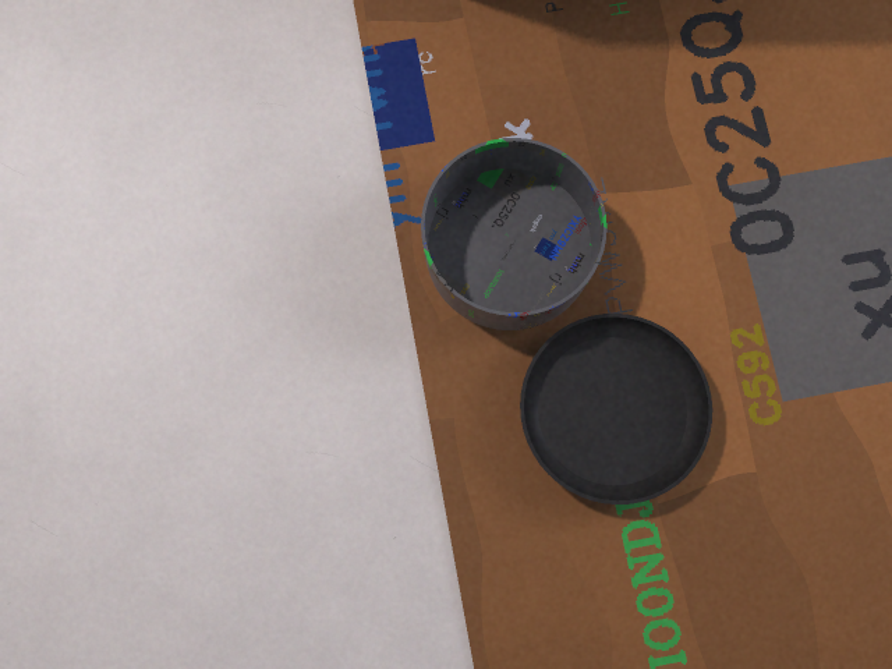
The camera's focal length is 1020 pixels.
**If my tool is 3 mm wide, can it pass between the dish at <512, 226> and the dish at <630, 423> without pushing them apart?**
yes

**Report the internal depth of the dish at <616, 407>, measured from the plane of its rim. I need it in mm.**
9

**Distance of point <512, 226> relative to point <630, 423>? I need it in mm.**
94

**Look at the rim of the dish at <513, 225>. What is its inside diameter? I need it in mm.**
69

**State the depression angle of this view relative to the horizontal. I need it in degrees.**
78

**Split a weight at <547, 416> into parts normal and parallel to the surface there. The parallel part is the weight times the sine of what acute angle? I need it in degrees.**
0

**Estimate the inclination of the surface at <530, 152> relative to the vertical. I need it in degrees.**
1

